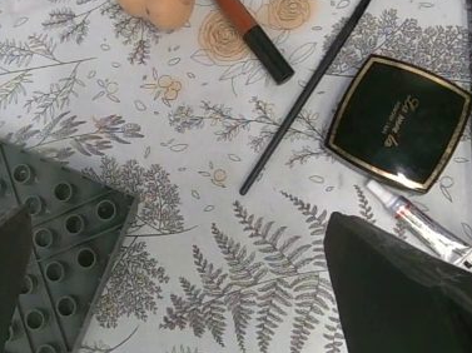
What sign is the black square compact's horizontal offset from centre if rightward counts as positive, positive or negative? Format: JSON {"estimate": "positive"}
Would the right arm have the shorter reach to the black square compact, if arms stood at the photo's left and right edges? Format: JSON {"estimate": "yes"}
